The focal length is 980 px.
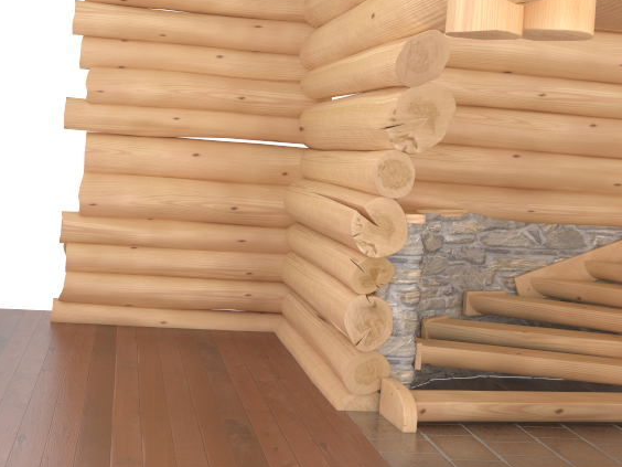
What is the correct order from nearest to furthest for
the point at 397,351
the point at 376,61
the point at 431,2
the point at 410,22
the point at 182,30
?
the point at 431,2 < the point at 410,22 < the point at 376,61 < the point at 397,351 < the point at 182,30

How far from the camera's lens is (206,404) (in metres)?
7.31

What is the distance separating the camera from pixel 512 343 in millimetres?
8245

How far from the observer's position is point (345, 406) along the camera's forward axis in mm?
7461

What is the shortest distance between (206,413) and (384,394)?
1329mm

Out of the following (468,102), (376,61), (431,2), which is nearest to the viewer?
(431,2)

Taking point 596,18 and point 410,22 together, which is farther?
point 596,18

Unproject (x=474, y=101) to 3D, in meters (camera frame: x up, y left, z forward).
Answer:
(1.18, -1.45, 8.68)

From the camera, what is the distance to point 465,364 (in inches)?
306

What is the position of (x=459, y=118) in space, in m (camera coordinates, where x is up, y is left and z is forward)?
(1.01, -1.31, 8.63)

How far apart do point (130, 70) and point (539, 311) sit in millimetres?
4690

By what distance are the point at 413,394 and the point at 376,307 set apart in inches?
27.0

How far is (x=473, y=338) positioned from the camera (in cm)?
828

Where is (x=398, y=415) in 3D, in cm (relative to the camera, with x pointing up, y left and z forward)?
(-129, -62, 708)

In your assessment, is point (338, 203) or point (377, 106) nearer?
point (377, 106)

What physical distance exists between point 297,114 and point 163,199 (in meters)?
1.66

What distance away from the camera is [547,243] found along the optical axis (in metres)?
9.03

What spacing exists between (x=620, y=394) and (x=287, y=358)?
2958mm

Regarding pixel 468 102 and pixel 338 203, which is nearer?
pixel 338 203

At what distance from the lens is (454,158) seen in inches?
341

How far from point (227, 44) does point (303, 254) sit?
7.72ft

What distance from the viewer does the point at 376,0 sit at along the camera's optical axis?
7.09 metres

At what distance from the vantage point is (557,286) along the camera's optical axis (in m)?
8.85
